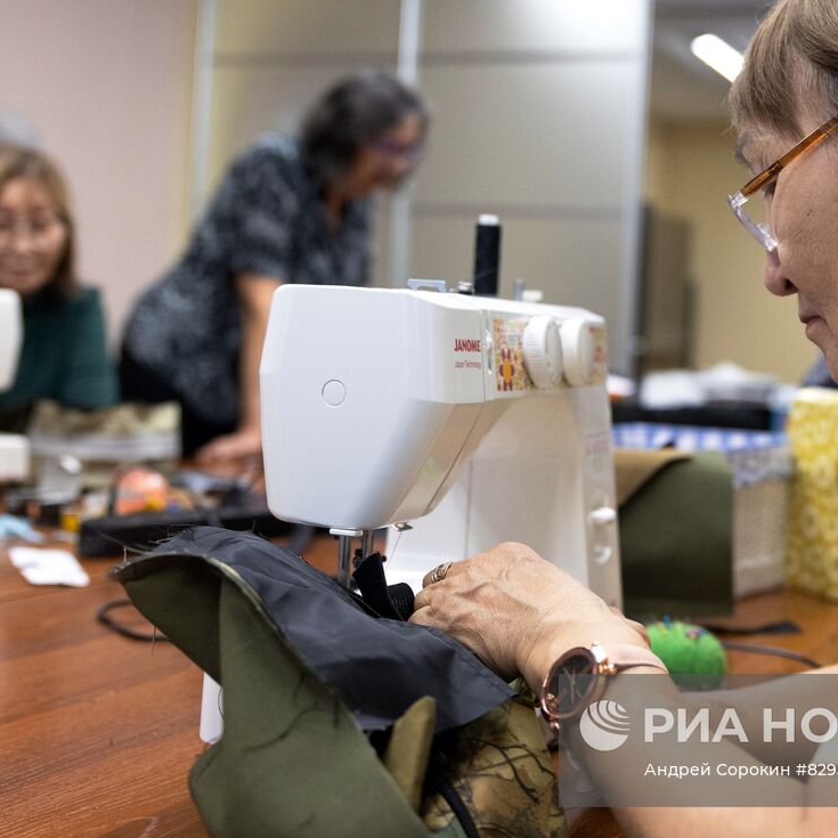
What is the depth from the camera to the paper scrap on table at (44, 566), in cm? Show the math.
Edges: (12, 565), (84, 570)
True size across the view ≈ 9.3 cm
Size in the image = sqrt((84 - 12)^2 + (570 - 565)^2) = 72 px
Focal length ≈ 1270 px
Distance = focal length * true size / size in the image = 1270 * 9.3 / 72 = 164.0 cm
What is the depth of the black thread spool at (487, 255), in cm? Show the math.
Edges: (489, 214), (485, 297)
True size across the view ≈ 8.7 cm
Size in the image = sqrt((489 - 485)^2 + (297 - 214)^2) = 83 px
Distance = focal length * true size / size in the image = 1270 * 8.7 / 83 = 133.1 cm
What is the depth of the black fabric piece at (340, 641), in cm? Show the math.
Edges: (160, 543), (472, 721)
True size across the view ≈ 22.5 cm
Size in the image = sqrt((472 - 160)^2 + (721 - 543)^2) = 359 px
Distance = focal length * true size / size in the image = 1270 * 22.5 / 359 = 79.6 cm
